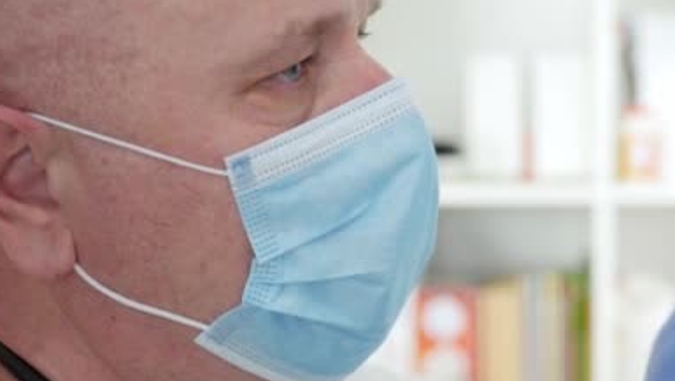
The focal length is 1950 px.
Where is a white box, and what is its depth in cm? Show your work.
Location: (493, 116)
Edge pixels: (491, 53), (495, 178)
Span in the image = sqrt((495 - 491)^2 + (178 - 53)^2) = 125 px
Actual span ≈ 15.3 cm
Depth = focal length * actual span / span in the image = 1950 * 15.3 / 125 = 238.7 cm
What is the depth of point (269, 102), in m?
1.265
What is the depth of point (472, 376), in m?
2.414
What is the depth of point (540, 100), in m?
2.377
